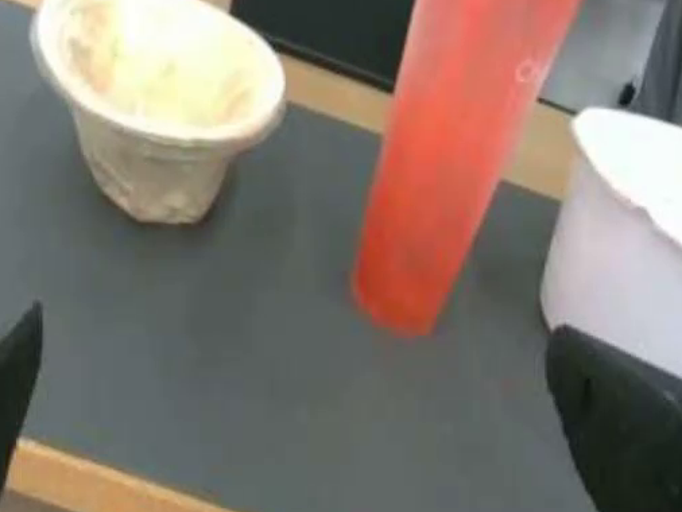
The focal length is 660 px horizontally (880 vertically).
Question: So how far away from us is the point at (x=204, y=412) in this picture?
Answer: roughly 28.9cm

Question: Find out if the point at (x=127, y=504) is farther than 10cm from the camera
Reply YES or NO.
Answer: YES

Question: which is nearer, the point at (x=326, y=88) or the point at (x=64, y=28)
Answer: the point at (x=64, y=28)

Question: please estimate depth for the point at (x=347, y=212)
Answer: roughly 47.8cm

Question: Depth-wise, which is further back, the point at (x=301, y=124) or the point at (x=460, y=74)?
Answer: the point at (x=301, y=124)

